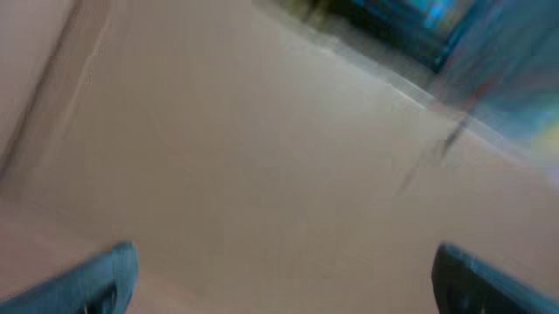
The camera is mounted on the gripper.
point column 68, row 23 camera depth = 67.4 centimetres
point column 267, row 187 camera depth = 73.6 centimetres
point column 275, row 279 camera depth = 77.5 centimetres
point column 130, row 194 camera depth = 73.0 centimetres
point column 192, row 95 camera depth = 70.0 centimetres
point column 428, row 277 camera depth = 79.4 centimetres
